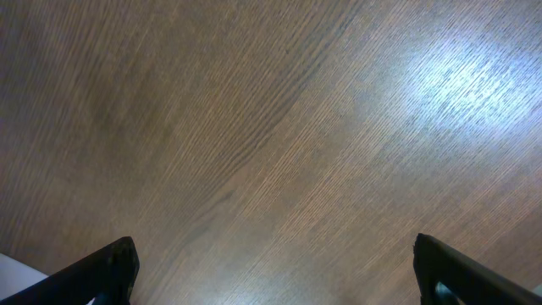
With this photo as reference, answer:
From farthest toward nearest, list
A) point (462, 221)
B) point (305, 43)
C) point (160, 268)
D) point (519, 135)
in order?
point (160, 268) > point (462, 221) > point (519, 135) > point (305, 43)

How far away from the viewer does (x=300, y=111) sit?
10.61 inches

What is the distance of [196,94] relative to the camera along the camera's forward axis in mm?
265

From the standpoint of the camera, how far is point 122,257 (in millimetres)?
87

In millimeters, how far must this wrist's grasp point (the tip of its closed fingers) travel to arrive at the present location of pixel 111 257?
49

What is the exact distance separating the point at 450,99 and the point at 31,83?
40.8cm

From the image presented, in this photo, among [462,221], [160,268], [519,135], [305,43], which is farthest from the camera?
[160,268]

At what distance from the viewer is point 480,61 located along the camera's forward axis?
252mm

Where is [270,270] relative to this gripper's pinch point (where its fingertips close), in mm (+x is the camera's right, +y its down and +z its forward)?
(3, 109, 237)

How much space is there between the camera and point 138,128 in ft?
0.91

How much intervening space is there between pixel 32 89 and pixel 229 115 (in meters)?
0.19

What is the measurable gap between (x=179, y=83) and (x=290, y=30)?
0.377ft

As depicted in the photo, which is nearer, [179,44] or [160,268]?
[179,44]

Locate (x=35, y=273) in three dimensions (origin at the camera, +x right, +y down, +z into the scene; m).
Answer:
(-0.286, 0.150, 0.335)

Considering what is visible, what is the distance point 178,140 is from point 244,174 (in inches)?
3.02

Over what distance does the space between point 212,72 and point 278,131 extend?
84 mm

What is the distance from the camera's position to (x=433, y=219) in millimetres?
307

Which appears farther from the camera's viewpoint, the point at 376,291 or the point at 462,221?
the point at 376,291

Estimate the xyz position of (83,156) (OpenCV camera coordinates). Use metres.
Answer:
(-0.195, 0.005, 0.288)

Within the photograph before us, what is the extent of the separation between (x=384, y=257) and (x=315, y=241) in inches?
3.39

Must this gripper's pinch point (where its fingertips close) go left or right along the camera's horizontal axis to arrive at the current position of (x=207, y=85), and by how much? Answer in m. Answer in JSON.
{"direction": "left", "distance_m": 0.058}

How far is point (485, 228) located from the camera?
30.9cm

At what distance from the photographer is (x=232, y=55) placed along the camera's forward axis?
25.4 centimetres

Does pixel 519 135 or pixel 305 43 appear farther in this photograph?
pixel 519 135

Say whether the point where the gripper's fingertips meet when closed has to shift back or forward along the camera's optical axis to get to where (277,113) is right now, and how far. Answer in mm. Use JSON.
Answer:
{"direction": "forward", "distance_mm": 176}

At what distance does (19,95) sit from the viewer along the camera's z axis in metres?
0.27

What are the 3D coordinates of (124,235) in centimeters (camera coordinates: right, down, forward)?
(-16.9, 9.8, 31.8)
